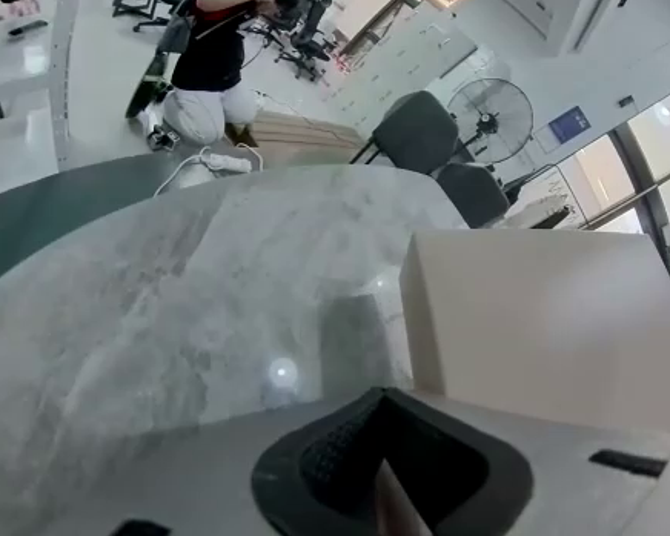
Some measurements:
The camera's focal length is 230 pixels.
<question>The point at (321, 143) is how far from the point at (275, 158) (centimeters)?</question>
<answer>About 70 centimeters.</answer>
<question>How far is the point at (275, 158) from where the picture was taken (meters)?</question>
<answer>About 1.53 meters.</answer>
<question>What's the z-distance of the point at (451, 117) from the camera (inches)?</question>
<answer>About 38 inches.</answer>
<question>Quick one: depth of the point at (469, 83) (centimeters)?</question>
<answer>About 185 centimeters.</answer>
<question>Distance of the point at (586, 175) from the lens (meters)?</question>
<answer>About 1.74 meters.</answer>
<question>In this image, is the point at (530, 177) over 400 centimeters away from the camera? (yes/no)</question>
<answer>No.</answer>
